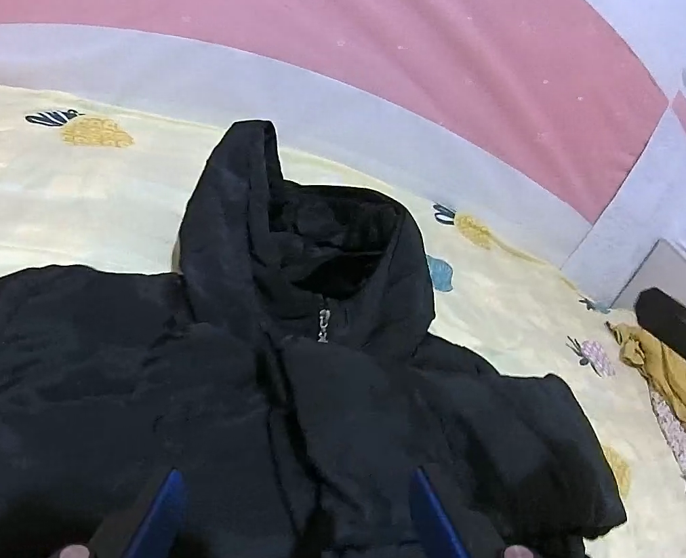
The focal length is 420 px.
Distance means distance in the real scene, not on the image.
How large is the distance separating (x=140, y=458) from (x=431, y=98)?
2.516 ft

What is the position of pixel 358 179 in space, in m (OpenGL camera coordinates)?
(0.031, 0.188, -0.775)

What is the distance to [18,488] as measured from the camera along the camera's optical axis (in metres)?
0.119

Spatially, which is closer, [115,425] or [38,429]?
[38,429]

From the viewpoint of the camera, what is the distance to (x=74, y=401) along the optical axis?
16.6cm

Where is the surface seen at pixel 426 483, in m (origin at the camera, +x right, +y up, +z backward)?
(0.022, -0.050, -0.096)

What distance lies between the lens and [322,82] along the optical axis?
686 millimetres

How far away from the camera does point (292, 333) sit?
0.311m

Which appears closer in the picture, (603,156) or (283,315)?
(283,315)

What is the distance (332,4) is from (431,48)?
0.193 metres

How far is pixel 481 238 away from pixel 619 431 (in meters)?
0.492

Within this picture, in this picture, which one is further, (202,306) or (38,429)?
(202,306)

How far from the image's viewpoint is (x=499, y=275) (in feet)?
2.632

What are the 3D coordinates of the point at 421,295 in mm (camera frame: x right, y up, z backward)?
(73, -14, -388)

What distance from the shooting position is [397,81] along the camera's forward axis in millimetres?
711

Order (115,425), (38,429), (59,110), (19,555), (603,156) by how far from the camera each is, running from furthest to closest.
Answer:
(603,156) > (59,110) > (115,425) > (38,429) > (19,555)

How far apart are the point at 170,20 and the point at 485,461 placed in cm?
72.9

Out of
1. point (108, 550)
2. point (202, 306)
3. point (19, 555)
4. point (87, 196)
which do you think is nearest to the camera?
point (108, 550)

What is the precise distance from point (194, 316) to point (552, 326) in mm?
729

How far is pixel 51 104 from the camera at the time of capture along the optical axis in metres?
0.529

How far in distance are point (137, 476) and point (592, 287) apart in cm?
129.1

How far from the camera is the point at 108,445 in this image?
16.2cm

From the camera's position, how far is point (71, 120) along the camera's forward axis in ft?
1.693
